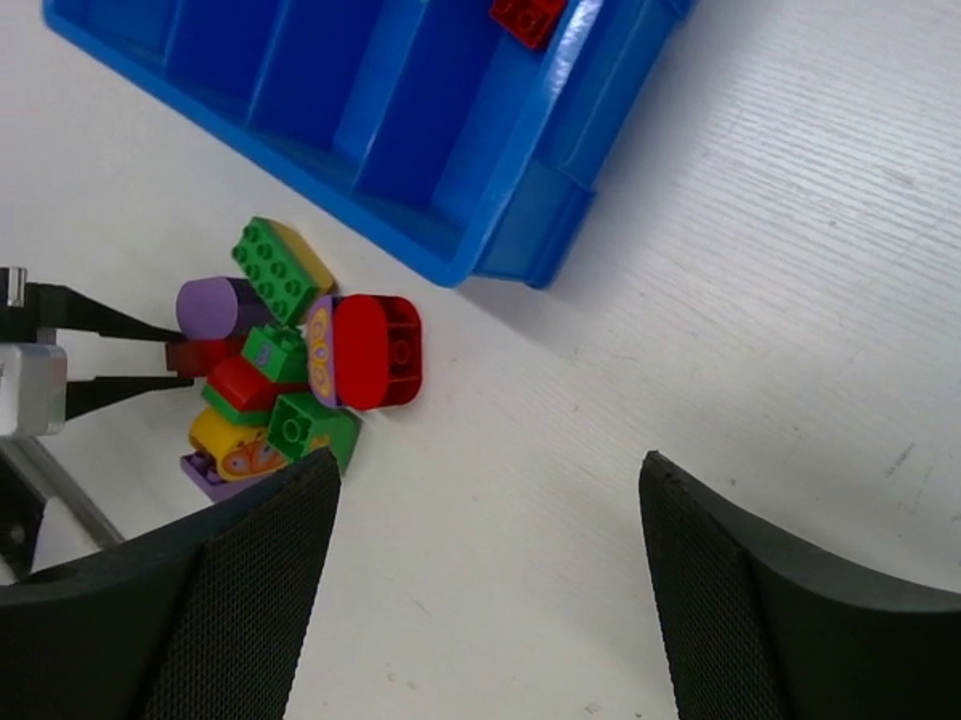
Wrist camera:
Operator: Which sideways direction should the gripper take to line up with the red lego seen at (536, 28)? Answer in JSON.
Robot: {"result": "right"}
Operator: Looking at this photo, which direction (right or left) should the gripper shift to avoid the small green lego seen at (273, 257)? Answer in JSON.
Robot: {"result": "right"}
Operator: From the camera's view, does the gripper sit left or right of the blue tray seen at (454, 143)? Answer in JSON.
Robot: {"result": "right"}
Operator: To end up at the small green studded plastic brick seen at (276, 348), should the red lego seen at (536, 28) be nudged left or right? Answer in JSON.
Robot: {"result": "left"}
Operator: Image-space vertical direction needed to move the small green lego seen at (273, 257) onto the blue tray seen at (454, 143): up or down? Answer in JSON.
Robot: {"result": "up"}
